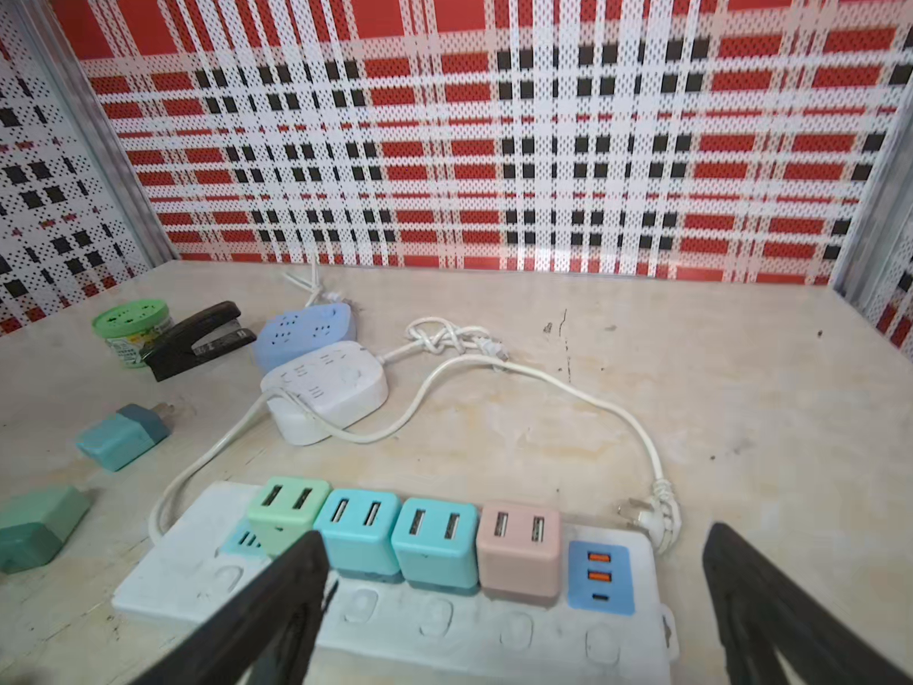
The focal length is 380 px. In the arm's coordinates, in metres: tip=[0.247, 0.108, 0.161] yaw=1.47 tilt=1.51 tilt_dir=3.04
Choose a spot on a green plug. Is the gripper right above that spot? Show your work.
Green plug: at (287, 507)
Where the gripper would land: below the picture
Gap right in the picture ≈ -0.118 m
Gap up in the picture ≈ 0.076 m
Picture right, in the arm's axes = (cos(yaw), sin(yaw)) = (cos(1.47), sin(1.47)) = (0.101, 0.995)
Picture up, in the arm's axes = (-sin(yaw), cos(yaw)) = (-0.995, 0.101)
Move = gap right × picture right + gap up × picture up = -0.118 × (0.101, 0.995) + 0.076 × (-0.995, 0.101) = (-0.088, -0.110) m
Goal = tip + move = (0.247, 0.108) + (-0.088, -0.110) = (0.159, -0.002) m
Distance to move = √((-0.088)² + (-0.110)²) = 0.141 m
Lined up (within 0.02 m)? 0.141 ≥ 0.02, so no
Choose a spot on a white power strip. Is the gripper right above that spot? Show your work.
White power strip: at (490, 641)
Where the gripper would land: below the picture
Gap right in the picture ≈ -0.013 m
Gap up in the picture ≈ 0.036 m
Picture right, in the arm's axes = (cos(yaw), sin(yaw)) = (cos(1.47), sin(1.47)) = (0.101, 0.995)
Picture up, in the arm's axes = (-sin(yaw), cos(yaw)) = (-0.995, 0.101)
Move = gap right × picture right + gap up × picture up = -0.013 × (0.101, 0.995) + 0.036 × (-0.995, 0.101) = (-0.037, -0.009) m
Goal = tip + move = (0.247, 0.108) + (-0.037, -0.009) = (0.210, 0.099) m
Distance to move = √((-0.037)² + (-0.009)²) = 0.038 m
Lined up (within 0.02 m)? 0.038 ≥ 0.02, so no
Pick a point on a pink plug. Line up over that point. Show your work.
Pink plug: at (520, 548)
Where the gripper would land: below the picture
Gap right in the picture ≈ 0.003 m
Gap up in the picture ≈ 0.052 m
Picture right, in the arm's axes = (cos(yaw), sin(yaw)) = (cos(1.47), sin(1.47)) = (0.101, 0.995)
Picture up, in the arm's axes = (-sin(yaw), cos(yaw)) = (-0.995, 0.101)
Move = gap right × picture right + gap up × picture up = 0.003 × (0.101, 0.995) + 0.052 × (-0.995, 0.101) = (-0.051, 0.008) m
Goal = tip + move = (0.247, 0.108) + (-0.051, 0.008) = (0.196, 0.116) m
Distance to move = √((-0.051)² + 0.008²) = 0.052 m
Lined up to begin with (within 0.02 m)? 0.052 ≥ 0.02, so no
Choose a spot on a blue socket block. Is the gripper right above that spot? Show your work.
Blue socket block: at (306, 335)
Where the gripper would land: below the picture
Gap right in the picture ≈ -0.229 m
Gap up in the picture ≈ 0.315 m
Picture right, in the arm's axes = (cos(yaw), sin(yaw)) = (cos(1.47), sin(1.47)) = (0.101, 0.995)
Picture up, in the arm's axes = (-sin(yaw), cos(yaw)) = (-0.995, 0.101)
Move = gap right × picture right + gap up × picture up = -0.229 × (0.101, 0.995) + 0.315 × (-0.995, 0.101) = (-0.337, -0.196) m
Goal = tip + move = (0.247, 0.108) + (-0.337, -0.196) = (-0.090, -0.088) m
Distance to move = √((-0.337)² + (-0.196)²) = 0.390 m
Lined up (within 0.02 m)? 0.390 ≥ 0.02, so no
